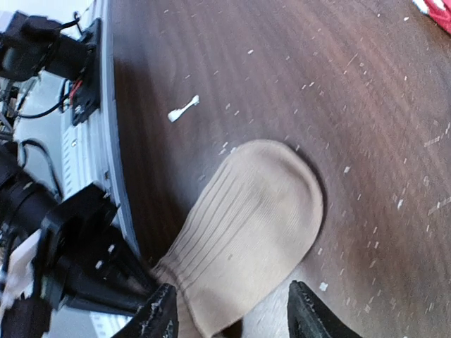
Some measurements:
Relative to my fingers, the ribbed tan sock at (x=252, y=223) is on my right.
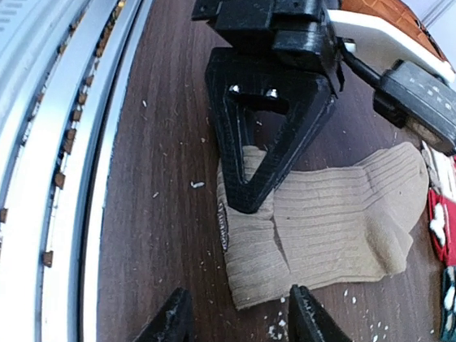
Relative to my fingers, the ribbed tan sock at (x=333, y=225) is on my right.
